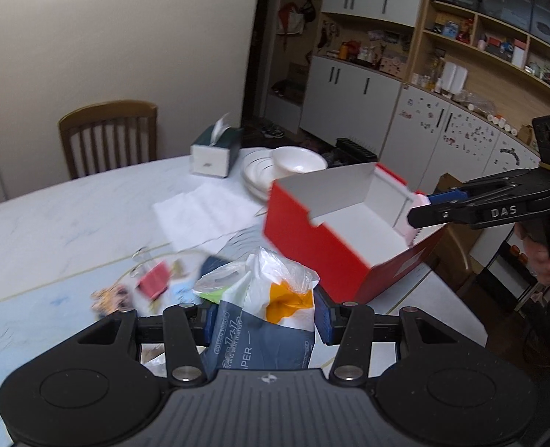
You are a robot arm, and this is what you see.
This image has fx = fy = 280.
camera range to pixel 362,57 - 2.21 m
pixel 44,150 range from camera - 0.87 m
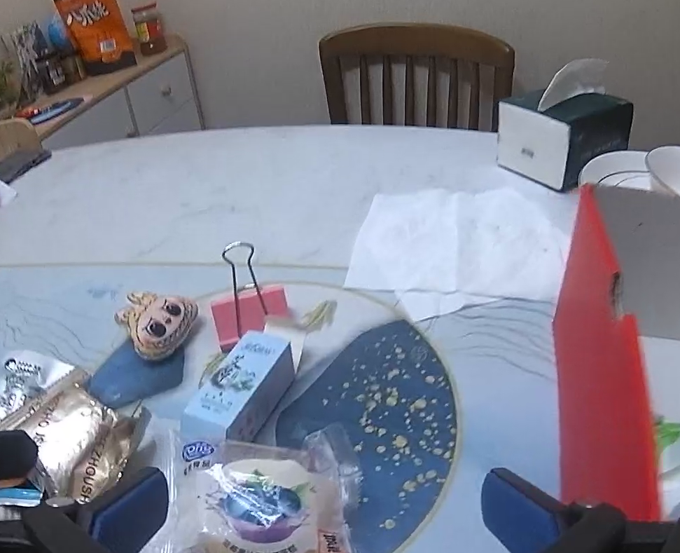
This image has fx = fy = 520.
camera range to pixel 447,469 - 0.26 m
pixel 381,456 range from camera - 0.27 m
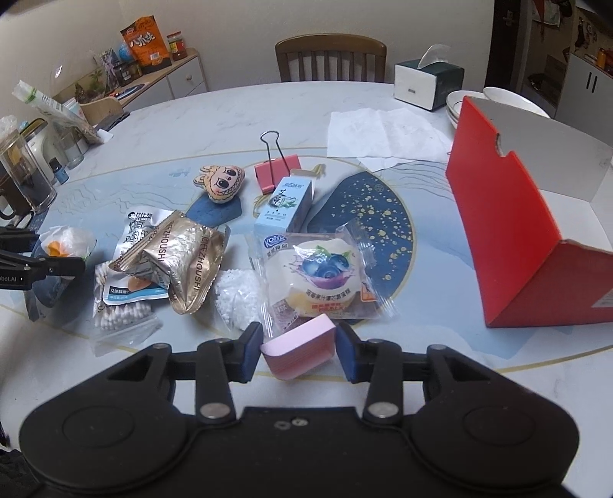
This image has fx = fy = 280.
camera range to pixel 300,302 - 0.19 m
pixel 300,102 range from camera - 0.47 m
